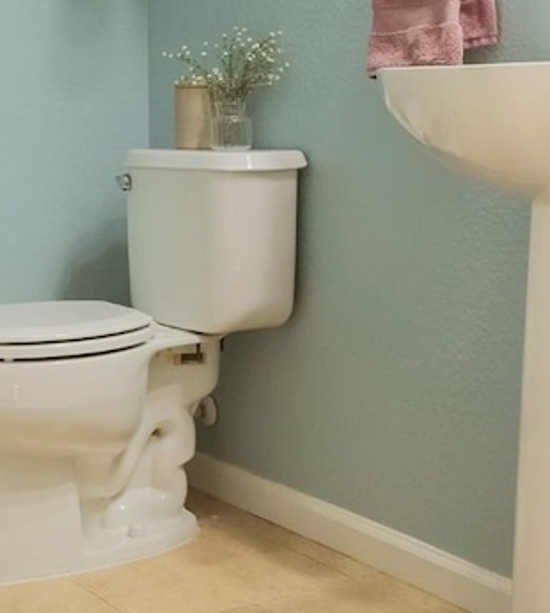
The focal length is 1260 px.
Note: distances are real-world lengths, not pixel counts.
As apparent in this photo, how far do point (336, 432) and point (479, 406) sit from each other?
0.40m

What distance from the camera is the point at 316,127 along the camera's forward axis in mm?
2423

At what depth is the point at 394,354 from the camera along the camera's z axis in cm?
231

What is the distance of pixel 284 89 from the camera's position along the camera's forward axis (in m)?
2.49

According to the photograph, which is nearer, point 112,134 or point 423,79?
point 423,79

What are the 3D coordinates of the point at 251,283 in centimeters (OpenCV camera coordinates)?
(-5, -4, 241)

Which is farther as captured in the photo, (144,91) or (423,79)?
(144,91)

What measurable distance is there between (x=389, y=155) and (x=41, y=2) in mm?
962

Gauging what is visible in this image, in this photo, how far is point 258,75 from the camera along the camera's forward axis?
2.47m

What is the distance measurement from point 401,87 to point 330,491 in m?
1.06

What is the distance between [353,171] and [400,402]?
0.43 metres

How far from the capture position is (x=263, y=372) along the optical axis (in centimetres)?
265

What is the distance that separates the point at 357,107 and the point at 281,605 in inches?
35.1

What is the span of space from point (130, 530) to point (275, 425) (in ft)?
1.27

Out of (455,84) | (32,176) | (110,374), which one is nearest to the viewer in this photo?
(455,84)

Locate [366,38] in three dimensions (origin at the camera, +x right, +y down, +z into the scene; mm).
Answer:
(167, -488, 2283)

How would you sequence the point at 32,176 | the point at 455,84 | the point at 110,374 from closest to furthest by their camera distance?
1. the point at 455,84
2. the point at 110,374
3. the point at 32,176

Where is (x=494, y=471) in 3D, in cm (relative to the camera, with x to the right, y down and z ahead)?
(36, 27, 213)

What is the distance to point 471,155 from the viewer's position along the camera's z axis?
1.58m

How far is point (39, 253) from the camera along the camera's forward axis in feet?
9.24

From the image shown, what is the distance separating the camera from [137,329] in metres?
2.33

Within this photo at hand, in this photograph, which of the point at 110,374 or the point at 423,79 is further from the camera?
the point at 110,374

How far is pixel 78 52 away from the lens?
9.23 feet
